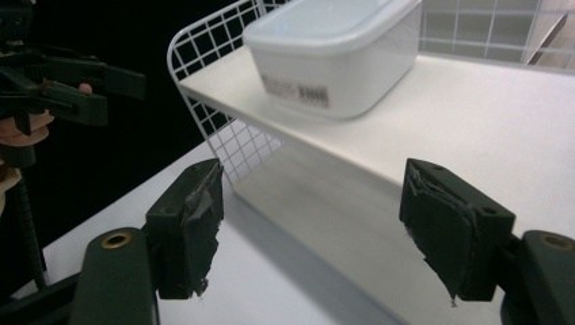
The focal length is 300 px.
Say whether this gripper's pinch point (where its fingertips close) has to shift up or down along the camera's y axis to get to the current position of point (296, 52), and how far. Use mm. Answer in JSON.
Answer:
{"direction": "up", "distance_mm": 79}

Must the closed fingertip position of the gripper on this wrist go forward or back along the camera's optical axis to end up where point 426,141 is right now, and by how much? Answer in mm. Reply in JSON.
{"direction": "forward", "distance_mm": 79}

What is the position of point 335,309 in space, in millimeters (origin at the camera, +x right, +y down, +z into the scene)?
(53, 160, 318)

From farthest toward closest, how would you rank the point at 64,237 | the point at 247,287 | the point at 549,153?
the point at 64,237
the point at 247,287
the point at 549,153

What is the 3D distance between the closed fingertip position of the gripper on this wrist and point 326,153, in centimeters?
9.6

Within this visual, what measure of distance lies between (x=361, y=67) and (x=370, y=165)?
0.218 feet

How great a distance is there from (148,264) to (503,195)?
0.171 meters

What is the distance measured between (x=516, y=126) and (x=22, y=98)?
1.098ft

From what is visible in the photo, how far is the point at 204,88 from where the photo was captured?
1.057ft

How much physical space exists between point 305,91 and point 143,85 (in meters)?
0.168

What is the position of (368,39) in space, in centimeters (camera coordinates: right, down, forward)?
(5.1, -7.6, 18.3)

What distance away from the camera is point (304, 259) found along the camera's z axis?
370mm

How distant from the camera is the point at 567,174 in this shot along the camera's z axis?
15.7 cm

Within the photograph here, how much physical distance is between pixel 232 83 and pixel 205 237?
256 millimetres

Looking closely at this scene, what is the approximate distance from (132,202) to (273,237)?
287mm

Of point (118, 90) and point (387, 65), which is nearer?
point (387, 65)

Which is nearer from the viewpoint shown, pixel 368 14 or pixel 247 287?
pixel 368 14

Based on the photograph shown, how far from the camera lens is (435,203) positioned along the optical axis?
0.082m

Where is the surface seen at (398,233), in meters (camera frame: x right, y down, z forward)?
(0.131, 0.085, 0.348)

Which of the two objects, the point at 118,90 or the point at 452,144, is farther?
the point at 118,90

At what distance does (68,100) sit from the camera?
214 millimetres

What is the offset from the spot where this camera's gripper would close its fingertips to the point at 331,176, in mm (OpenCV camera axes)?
(57, 15, 327)

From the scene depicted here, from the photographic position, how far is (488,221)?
0.068 m

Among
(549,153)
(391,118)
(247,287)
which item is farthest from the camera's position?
(247,287)

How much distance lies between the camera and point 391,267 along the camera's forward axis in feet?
1.050

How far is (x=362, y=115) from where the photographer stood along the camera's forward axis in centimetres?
22.4

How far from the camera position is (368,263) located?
33.0cm
